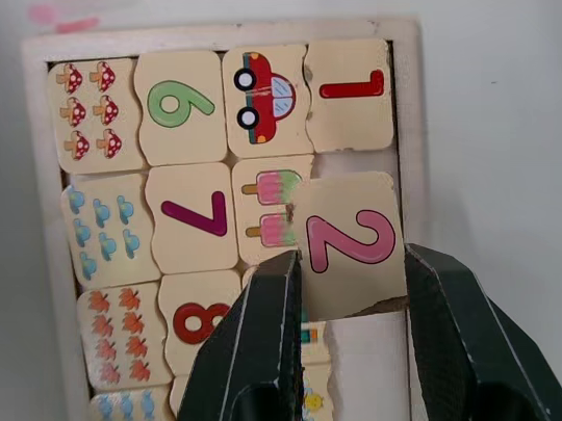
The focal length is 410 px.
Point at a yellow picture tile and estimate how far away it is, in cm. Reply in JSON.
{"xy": [179, 84], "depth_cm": 12.8}
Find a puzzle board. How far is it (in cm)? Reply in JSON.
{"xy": [86, 123], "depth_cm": 12.8}
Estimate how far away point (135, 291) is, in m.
0.135
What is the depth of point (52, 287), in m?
0.136
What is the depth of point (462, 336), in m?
0.065
